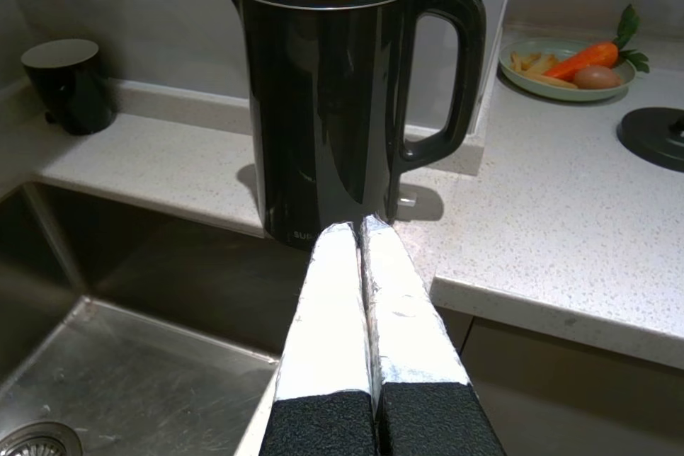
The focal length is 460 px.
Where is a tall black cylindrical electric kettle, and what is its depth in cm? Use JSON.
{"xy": [328, 47], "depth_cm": 31.7}
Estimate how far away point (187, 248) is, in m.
0.541
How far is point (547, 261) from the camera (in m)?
0.444
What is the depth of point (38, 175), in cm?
55.4
